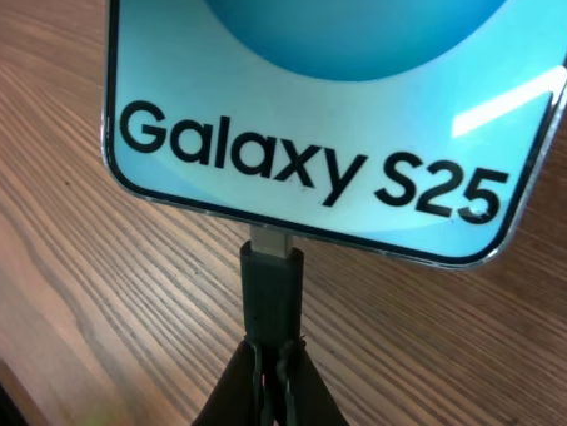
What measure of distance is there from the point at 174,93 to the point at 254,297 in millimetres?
44

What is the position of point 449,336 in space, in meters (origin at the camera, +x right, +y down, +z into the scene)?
(0.070, 0.052, 0.173)

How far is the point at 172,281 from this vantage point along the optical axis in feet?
0.81

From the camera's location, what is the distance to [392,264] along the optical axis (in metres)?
0.18

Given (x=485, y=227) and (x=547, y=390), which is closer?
(x=485, y=227)

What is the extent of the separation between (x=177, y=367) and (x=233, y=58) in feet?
0.72

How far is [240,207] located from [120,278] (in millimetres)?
225

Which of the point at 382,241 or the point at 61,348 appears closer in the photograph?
the point at 382,241

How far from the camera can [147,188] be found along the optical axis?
2.85 inches

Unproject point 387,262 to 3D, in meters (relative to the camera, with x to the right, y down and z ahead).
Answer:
(0.047, 0.022, 0.186)

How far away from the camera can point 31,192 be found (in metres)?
0.32

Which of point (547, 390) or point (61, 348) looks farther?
point (61, 348)

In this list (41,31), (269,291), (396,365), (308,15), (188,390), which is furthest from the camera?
(41,31)

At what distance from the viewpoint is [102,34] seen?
28.7 centimetres

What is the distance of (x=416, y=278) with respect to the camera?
18.0 centimetres

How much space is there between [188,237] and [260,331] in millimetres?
162

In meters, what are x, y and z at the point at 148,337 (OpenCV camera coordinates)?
(-0.085, 0.078, 0.253)

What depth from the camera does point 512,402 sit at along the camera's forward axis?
6.34 inches

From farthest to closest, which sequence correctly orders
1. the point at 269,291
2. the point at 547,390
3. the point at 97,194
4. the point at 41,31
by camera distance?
the point at 41,31 > the point at 97,194 > the point at 547,390 > the point at 269,291

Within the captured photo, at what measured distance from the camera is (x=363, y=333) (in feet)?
0.62

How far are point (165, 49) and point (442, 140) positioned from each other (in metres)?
0.05

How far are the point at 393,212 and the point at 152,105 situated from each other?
0.04 m

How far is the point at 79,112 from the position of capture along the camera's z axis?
295 millimetres
